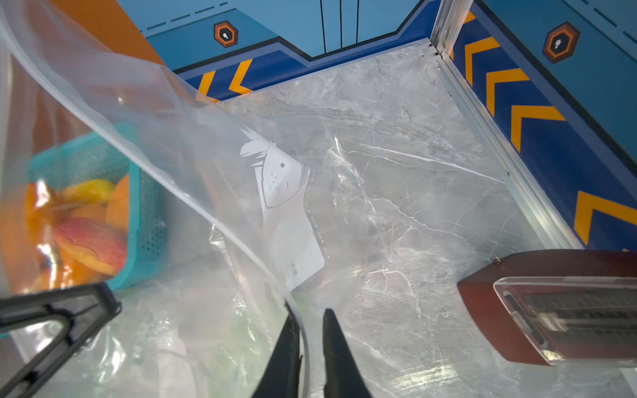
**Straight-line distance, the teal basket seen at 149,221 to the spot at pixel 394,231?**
~37.1 cm

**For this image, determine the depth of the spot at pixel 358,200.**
~37.8 cm

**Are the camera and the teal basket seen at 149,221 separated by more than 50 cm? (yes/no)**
no

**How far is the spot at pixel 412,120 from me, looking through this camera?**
~42.2 cm

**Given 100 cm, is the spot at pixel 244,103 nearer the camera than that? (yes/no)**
yes

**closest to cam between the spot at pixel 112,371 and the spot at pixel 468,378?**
the spot at pixel 468,378

